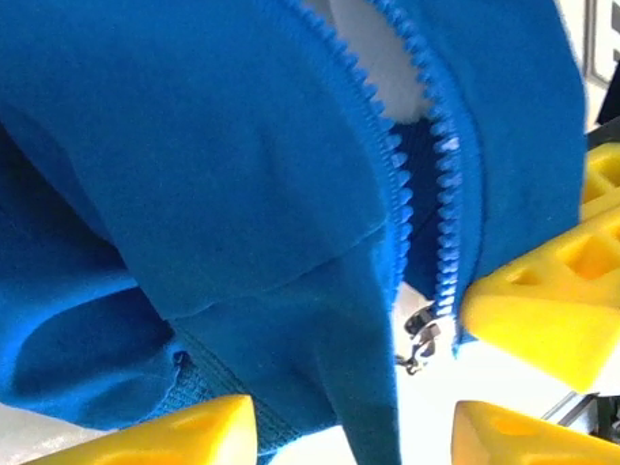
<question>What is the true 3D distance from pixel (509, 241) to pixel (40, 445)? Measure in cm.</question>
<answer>The real-world distance between pixel (509, 241) and pixel (40, 445) is approximately 13.1 cm.</answer>
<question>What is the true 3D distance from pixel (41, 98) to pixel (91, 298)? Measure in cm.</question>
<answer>The real-world distance between pixel (41, 98) and pixel (91, 298) is approximately 5.0 cm.</answer>
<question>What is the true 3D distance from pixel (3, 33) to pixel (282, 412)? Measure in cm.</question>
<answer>The real-world distance between pixel (3, 33) and pixel (282, 412) is approximately 9.7 cm.</answer>
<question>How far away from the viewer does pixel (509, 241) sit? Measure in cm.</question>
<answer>Along the camera's viewing axis, pixel (509, 241) is 12.1 cm out.</answer>
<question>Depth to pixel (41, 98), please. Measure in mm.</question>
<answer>Pixel (41, 98) is at a depth of 105 mm.</answer>
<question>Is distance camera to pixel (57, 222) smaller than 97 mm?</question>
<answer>Nope.</answer>
